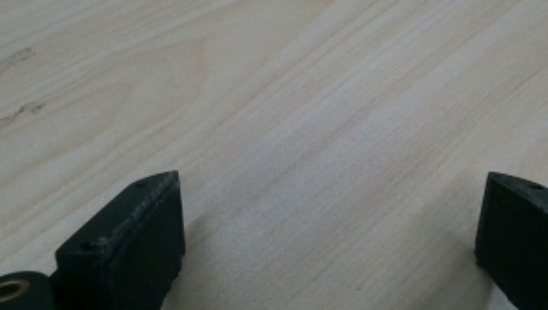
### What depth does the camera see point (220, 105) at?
Around 0.129 metres.

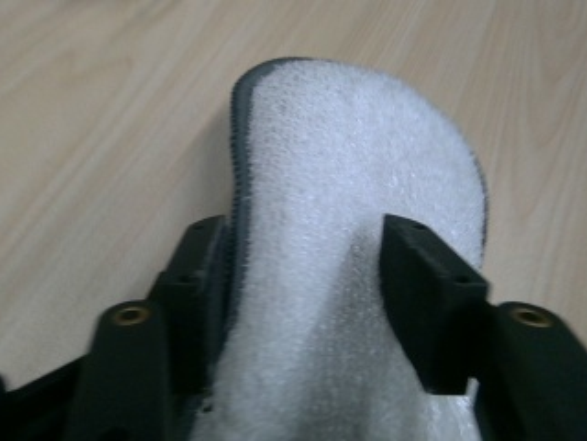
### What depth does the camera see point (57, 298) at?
Around 0.116 metres.

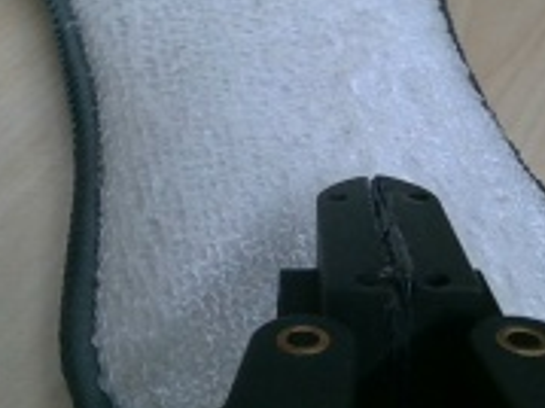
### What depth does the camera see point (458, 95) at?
Around 0.141 metres.

